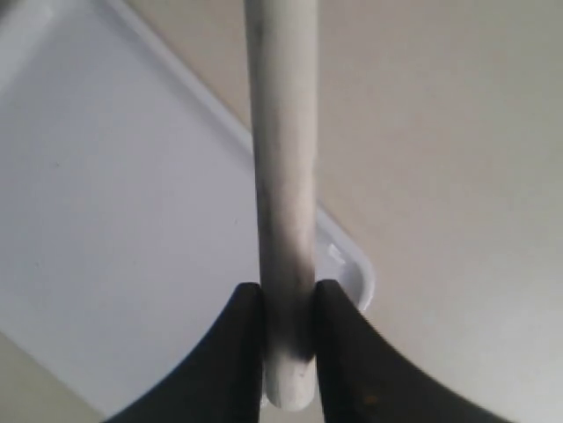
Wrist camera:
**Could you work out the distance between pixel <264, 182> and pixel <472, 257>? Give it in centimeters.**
About 22.1 centimeters, straight-line.

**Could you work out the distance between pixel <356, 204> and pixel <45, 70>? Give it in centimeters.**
About 19.2 centimeters, straight-line.

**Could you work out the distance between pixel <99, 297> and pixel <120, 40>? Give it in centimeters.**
About 15.6 centimeters, straight-line.

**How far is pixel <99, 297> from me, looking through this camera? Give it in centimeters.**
Approximately 27.6 centimeters.

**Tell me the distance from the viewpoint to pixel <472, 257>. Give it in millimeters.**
Its depth is about 277 millimeters.

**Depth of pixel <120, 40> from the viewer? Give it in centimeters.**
Roughly 23.5 centimeters.

